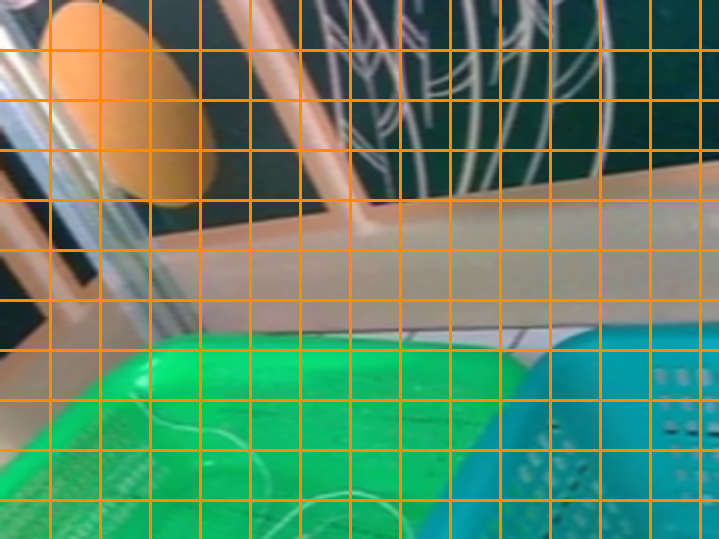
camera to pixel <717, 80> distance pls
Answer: about 0.522 m
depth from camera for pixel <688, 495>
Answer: about 0.470 m
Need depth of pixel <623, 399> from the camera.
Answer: about 0.461 m
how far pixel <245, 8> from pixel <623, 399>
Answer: about 0.367 m
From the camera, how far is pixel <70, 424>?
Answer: about 0.674 m
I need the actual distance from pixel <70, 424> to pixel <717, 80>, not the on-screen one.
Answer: about 0.466 m
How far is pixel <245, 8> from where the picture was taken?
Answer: about 0.662 m
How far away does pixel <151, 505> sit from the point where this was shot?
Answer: about 0.694 m
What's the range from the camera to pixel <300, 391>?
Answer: about 0.621 m
